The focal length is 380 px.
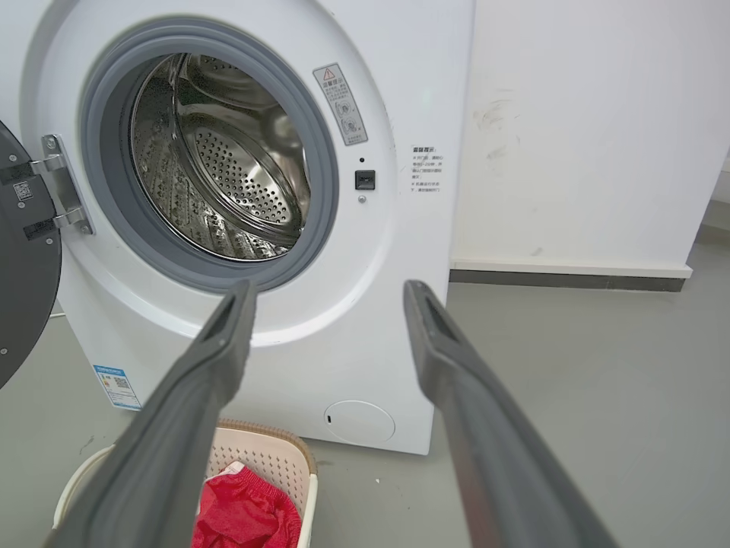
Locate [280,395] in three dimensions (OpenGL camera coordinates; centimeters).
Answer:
(-13.8, -19.8, -60.6)

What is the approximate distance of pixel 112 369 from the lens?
0.64m

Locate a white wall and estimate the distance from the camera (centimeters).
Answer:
(599, 136), 90.6 centimeters

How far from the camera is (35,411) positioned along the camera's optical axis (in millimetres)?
735

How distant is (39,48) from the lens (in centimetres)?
38.7

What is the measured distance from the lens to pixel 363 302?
0.49m

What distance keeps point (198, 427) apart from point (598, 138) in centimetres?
105.9

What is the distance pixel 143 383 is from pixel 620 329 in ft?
3.43

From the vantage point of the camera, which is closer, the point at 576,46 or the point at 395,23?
the point at 395,23

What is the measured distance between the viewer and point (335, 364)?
1.819ft

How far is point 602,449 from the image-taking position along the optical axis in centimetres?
67.9

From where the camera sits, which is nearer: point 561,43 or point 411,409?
point 411,409

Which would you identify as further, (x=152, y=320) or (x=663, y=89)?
(x=663, y=89)

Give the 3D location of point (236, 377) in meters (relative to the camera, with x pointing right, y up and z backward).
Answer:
(-0.033, -0.026, -0.093)

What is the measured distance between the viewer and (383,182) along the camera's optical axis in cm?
42.5

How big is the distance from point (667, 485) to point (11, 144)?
1037 mm

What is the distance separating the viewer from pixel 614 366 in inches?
33.30

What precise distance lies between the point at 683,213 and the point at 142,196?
1.18 meters
